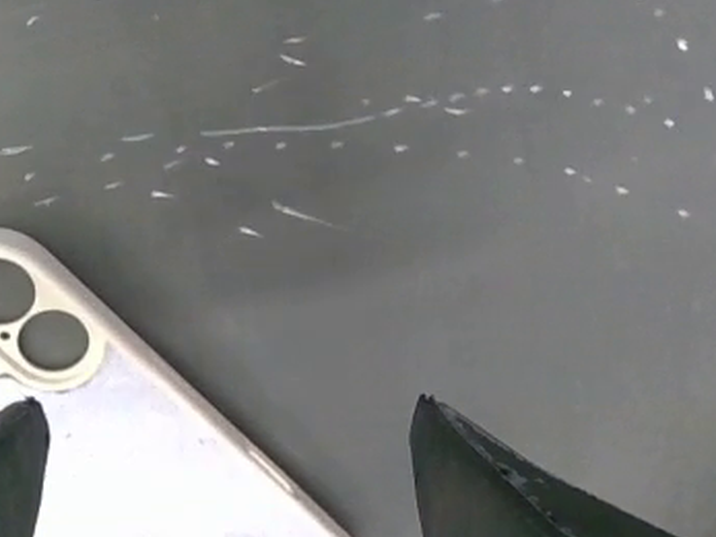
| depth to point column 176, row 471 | 20 centimeters |
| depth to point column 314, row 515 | 22 centimeters |
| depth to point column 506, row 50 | 19 centimeters |
